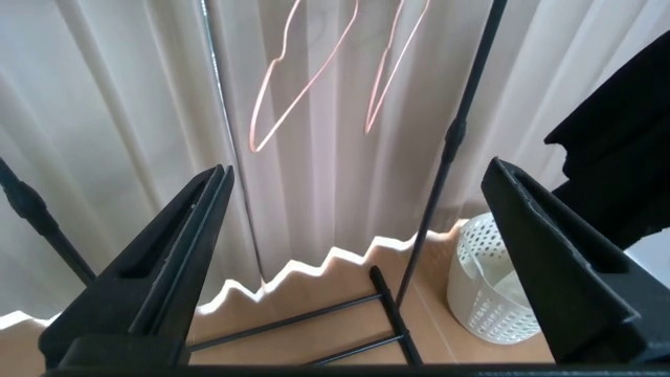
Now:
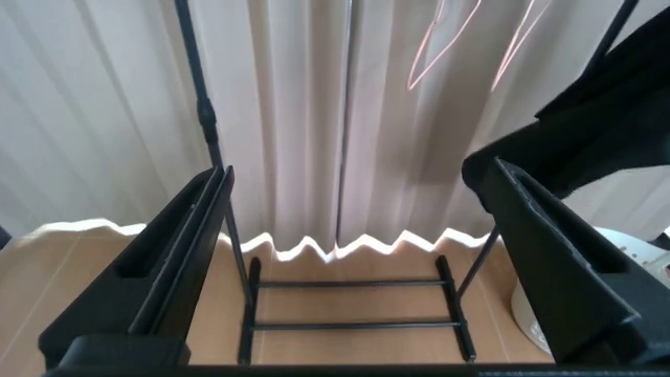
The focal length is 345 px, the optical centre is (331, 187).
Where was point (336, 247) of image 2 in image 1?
[263, 282]
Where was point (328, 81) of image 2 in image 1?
[203, 118]
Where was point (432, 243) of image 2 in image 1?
[362, 255]
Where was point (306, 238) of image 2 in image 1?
[227, 281]
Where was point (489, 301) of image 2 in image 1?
[427, 302]
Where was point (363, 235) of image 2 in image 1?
[290, 260]
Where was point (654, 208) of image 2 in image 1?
[551, 178]
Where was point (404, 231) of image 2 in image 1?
[332, 248]
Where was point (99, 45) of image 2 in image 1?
out of view
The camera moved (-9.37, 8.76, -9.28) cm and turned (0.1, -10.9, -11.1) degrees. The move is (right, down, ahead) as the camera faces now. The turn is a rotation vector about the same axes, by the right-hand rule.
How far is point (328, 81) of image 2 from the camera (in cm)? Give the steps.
Same point in image 1: (203, 118)
Lens distortion: small
With the camera's turn undone = (203, 118) rotated by (-0.1, 10.9, 11.1) degrees = (288, 106)
Parallax in x = 288 − 328 = -40 px
Pixels from centre = 288 − 331 = -43 px
Depth = (focal length × move right − pixels from centre × move ahead) ÷ parallax = (345 × (-9.37) − (-43) × (-9.28)) ÷ (-40) = (-3232.65 − 399.04) ÷ (-40) = -3631.69 ÷ (-40) = 90.8 cm
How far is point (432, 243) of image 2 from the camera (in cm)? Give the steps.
Same point in image 1: (362, 255)
Lens distortion: small
With the camera's turn undone = (362, 255) rotated by (-0.1, 10.9, 11.1) degrees = (415, 269)
Parallax in y = 269 − 243 = 26 px
Pixels from centre = 269 − 187 = 82 px
Depth = (focal length × move down − pixels from centre × move ahead) ÷ parallax = (345 × 8.76 − 82 × (-9.28)) ÷ 26 = (3022.2 − (-760.96)) ÷ 26 = 3783.16 ÷ 26 = 145.5 cm
